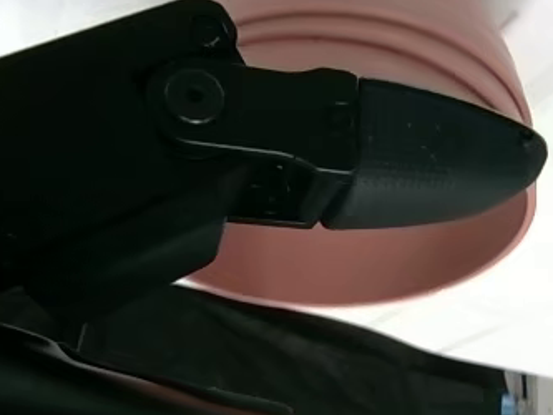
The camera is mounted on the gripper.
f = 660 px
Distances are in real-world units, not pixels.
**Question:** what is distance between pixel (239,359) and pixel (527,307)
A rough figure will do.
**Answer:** Pixel (239,359) and pixel (527,307) sit about 491 millimeters from each other.

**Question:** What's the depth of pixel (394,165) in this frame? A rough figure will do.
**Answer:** The z-distance from the camera to pixel (394,165) is 98 millimeters.

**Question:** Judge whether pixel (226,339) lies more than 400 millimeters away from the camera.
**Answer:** Yes.

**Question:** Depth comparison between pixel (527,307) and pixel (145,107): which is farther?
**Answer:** Of pixel (527,307) and pixel (145,107), the camera is farther from pixel (527,307).

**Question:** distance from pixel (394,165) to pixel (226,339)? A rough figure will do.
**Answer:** The distance from pixel (394,165) to pixel (226,339) is 825 millimeters.

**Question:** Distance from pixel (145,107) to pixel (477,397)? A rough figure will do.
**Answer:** Pixel (145,107) lies at a distance from pixel (477,397) of about 977 millimeters.

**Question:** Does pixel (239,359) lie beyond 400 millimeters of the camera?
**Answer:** Yes.

